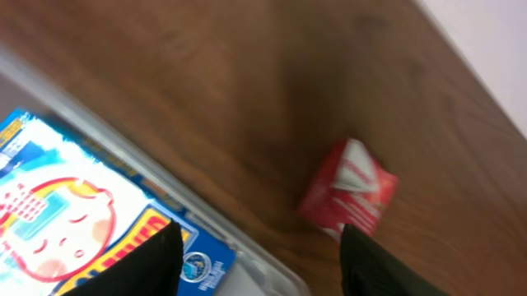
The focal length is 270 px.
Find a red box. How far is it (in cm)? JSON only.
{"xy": [348, 196], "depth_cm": 24.2}
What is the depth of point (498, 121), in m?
0.39
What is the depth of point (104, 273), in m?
0.06
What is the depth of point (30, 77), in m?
0.18
